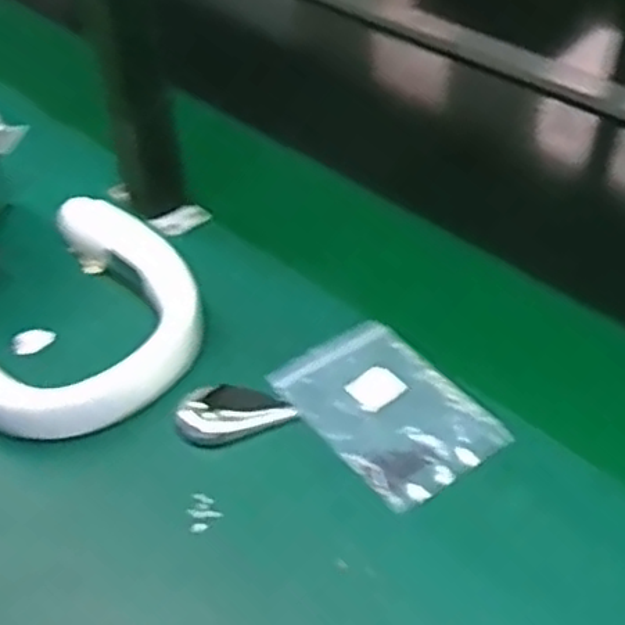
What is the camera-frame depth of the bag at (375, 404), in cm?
61.6
